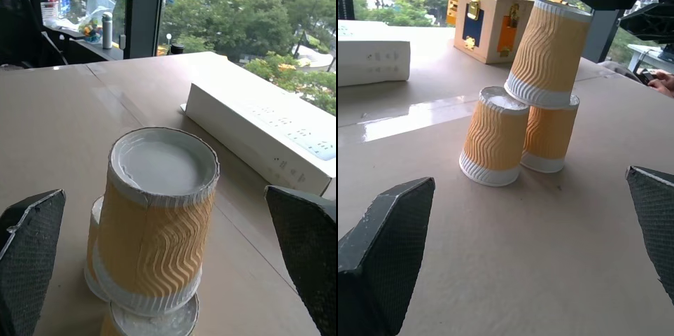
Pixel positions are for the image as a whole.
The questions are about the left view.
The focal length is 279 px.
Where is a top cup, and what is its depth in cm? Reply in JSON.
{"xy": [157, 217], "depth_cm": 11.4}
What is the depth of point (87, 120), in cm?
47.0
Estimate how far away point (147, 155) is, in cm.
13.4
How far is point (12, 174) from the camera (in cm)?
35.5
